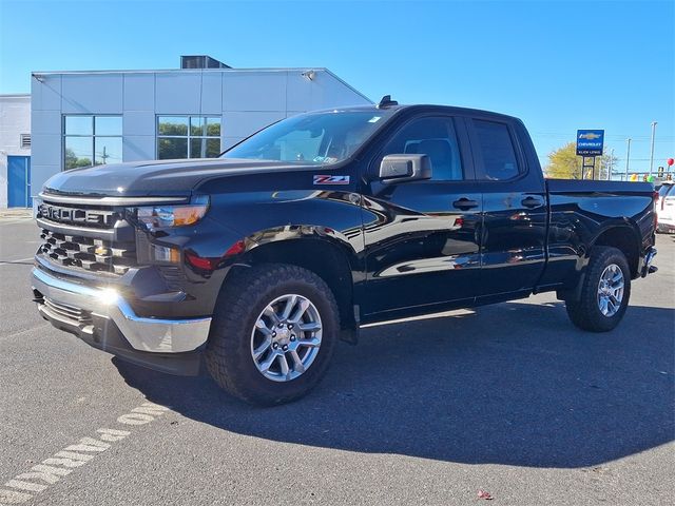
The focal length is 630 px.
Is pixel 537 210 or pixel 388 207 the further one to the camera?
pixel 537 210

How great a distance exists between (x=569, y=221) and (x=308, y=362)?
10.1ft

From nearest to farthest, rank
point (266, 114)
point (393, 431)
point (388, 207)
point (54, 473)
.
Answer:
point (54, 473) < point (393, 431) < point (388, 207) < point (266, 114)

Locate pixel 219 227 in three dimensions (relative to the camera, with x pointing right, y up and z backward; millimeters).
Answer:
(-670, 147, -3598)

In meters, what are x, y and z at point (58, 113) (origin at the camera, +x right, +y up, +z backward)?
(-10.43, 5.23, -23.59)

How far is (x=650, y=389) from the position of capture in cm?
462

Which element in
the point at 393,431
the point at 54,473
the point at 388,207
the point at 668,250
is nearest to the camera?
the point at 54,473

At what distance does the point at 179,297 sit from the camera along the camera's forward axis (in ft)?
11.5

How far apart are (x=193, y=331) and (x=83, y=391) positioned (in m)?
1.20

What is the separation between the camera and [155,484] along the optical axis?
9.78 feet

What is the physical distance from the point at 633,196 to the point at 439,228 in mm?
2932

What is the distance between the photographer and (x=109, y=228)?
3.65m

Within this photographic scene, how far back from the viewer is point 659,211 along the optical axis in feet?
56.4

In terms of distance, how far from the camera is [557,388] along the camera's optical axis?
4539 millimetres

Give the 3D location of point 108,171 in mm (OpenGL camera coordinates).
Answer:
(-1433, 511, -3941)

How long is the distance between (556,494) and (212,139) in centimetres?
2083

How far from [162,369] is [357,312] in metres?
1.36

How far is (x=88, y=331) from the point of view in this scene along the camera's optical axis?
3686mm

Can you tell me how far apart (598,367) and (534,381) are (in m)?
0.78

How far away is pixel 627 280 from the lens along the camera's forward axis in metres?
6.47

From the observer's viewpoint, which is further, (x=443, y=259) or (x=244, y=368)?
(x=443, y=259)

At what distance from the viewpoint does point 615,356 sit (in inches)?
215
